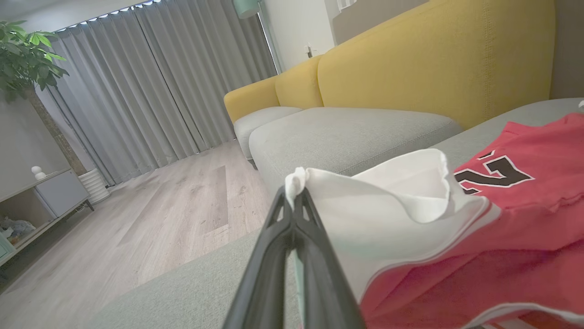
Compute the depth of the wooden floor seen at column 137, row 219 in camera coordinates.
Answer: 1636 millimetres
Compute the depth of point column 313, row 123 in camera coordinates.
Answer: 976 millimetres
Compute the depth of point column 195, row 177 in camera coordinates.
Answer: 2176 millimetres
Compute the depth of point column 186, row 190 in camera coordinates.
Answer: 1885 millimetres
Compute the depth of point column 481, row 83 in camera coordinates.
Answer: 592 millimetres
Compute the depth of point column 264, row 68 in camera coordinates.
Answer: 3311 millimetres
